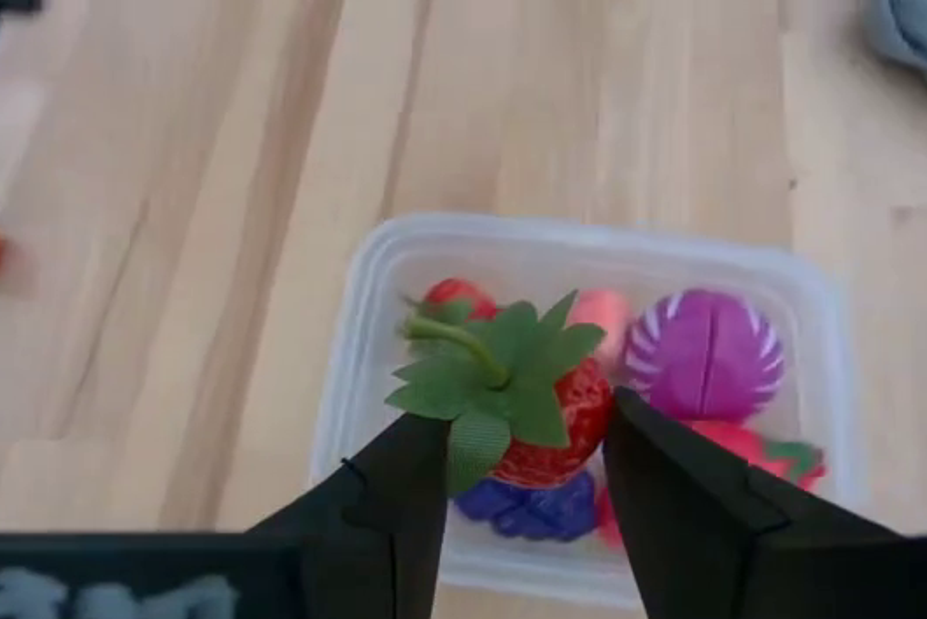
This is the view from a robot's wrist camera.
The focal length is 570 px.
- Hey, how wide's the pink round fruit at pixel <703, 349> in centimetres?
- ~5.2 cm
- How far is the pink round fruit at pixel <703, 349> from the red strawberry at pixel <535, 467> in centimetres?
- ~12.3 cm
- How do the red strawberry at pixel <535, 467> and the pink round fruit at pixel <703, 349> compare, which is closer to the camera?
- the red strawberry
